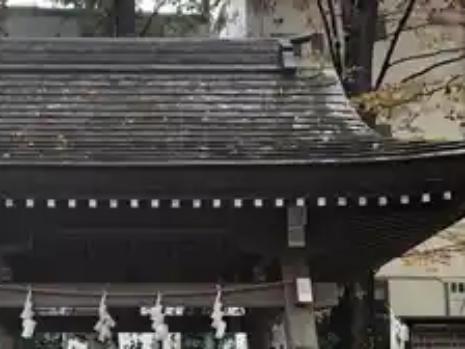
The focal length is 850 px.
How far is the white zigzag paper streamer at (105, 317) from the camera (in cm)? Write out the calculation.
Opposite edges: (106, 294), (98, 339)
Real size ≈ 29.1 cm
Size in pixels = √((106 − 98)² + (339 − 294)²) = 46 px
Depth = focal length × real size ÷ size in pixels = 850 × 29.1 ÷ 46 = 537.7 cm
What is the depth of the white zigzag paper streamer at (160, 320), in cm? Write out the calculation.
Opposite edges: (156, 295), (165, 340)
Real size ≈ 29.1 cm
Size in pixels = √((165 − 156)² + (340 − 295)²) = 46 px
Depth = focal length × real size ÷ size in pixels = 850 × 29.1 ÷ 46 = 537.7 cm
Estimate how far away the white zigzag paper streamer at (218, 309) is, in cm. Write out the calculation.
Opposite edges: (216, 287), (222, 338)
Real size ≈ 31.5 cm
Size in pixels = √((222 − 216)² + (338 − 287)²) = 51 px
Depth = focal length × real size ÷ size in pixels = 850 × 31.5 ÷ 51 = 525.0 cm
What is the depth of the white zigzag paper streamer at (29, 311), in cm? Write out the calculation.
Opposite edges: (27, 291), (29, 338)
Real size ≈ 29.9 cm
Size in pixels = √((29 − 27)² + (338 − 291)²) = 47 px
Depth = focal length × real size ÷ size in pixels = 850 × 29.9 ÷ 47 = 540.7 cm
